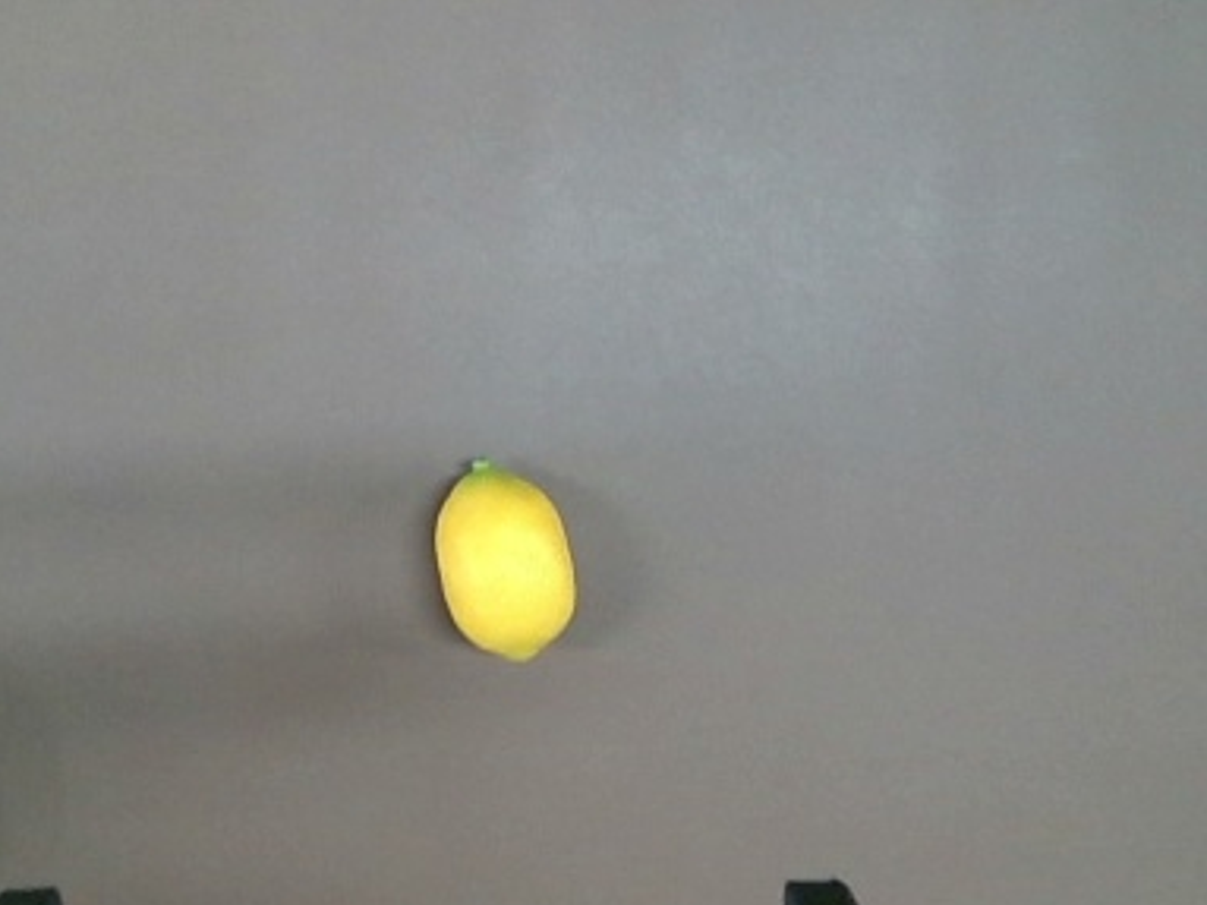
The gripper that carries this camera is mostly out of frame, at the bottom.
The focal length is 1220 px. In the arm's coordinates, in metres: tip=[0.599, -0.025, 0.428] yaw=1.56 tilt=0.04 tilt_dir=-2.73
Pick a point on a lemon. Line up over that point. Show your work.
Lemon: pixel (505, 553)
Where the gripper would land: (491, 524)
Offset right in the image: about 0.005 m
Offset up in the image: about -0.013 m
Image right, in the arm's axes = (cos(yaw), sin(yaw)) = (cos(1.56), sin(1.56)) = (0.011, 1.000)
Image up, in the arm's axes = (-sin(yaw), cos(yaw)) = (-1.000, 0.011)
Move = offset right * image right + offset up * image up = 0.005 * (0.011, 1.000) + (-0.013) * (-1.000, 0.011) = (0.013, 0.005) m
Target = tip + move = (0.599, -0.025) + (0.013, 0.005) = (0.612, -0.020) m
Length of the move = sqrt(0.013^2 + 0.005^2) = 0.014 m
Lined up already (within 0.02 m)? 0.014 < 0.02, so yes
